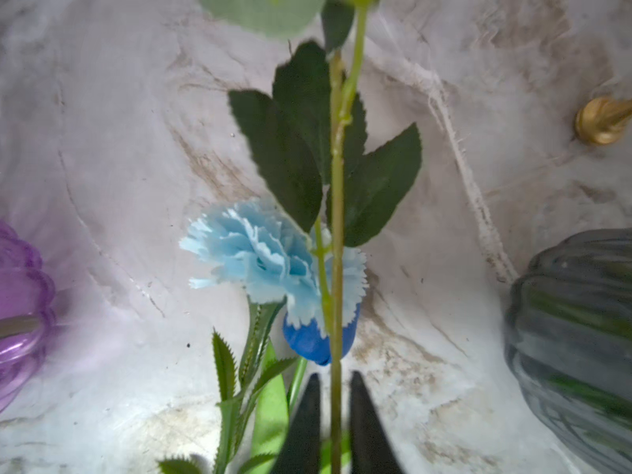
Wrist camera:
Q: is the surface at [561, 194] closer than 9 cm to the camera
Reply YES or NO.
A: NO
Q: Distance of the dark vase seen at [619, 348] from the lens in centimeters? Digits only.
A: 8.2
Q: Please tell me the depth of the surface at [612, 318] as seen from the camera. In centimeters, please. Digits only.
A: 8.6
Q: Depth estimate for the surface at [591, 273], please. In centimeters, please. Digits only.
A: 10.0
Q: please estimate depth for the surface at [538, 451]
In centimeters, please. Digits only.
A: 13.7
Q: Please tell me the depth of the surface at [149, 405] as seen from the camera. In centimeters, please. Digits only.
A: 14.7
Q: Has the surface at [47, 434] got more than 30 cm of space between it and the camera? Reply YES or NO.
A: NO
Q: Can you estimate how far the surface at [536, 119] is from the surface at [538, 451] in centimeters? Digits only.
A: 17.3
